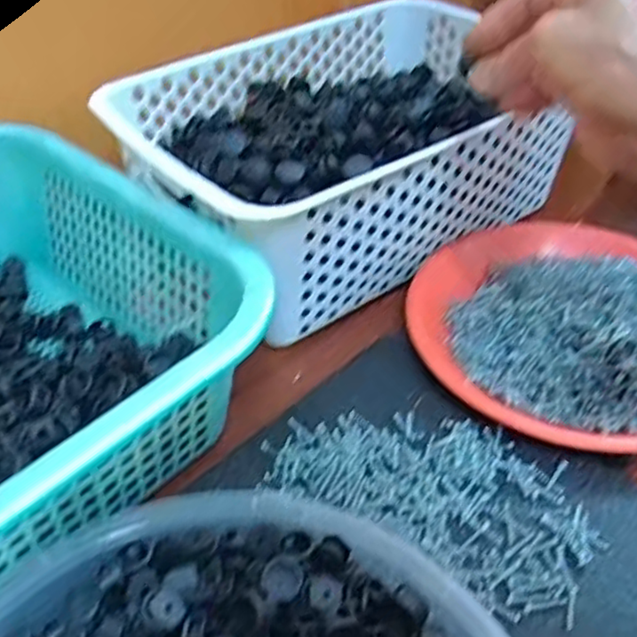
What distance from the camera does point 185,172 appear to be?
379 millimetres

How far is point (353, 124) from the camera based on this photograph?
0.43 m

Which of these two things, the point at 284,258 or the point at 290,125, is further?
the point at 290,125

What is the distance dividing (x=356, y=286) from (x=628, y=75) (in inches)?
7.83

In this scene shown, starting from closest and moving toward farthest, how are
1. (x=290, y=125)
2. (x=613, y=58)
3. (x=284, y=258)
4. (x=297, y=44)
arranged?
(x=613, y=58)
(x=284, y=258)
(x=290, y=125)
(x=297, y=44)

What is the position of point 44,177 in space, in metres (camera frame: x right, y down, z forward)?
(-0.176, -0.091, 0.441)

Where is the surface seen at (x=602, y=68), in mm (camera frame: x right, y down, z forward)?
(119, -104, 293)

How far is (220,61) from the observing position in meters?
0.51

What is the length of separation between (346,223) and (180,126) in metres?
0.19

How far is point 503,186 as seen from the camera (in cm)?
47.6

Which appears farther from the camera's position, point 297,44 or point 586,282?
point 297,44

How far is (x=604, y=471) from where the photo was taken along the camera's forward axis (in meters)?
0.36

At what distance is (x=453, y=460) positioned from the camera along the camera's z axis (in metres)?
0.35

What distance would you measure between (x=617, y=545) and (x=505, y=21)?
0.27 m

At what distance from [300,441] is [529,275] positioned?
19.3 cm

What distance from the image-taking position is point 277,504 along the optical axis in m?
0.30

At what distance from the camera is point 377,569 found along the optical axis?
0.951 feet

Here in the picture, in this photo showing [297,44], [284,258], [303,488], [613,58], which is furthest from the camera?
[297,44]

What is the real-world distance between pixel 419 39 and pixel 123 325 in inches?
13.63

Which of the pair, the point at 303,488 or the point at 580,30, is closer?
the point at 580,30

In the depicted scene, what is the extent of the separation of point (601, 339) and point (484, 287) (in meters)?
0.10

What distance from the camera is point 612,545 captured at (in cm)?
32.2

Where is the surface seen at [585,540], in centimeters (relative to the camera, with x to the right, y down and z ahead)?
(12.5, 10.4, 32.3)
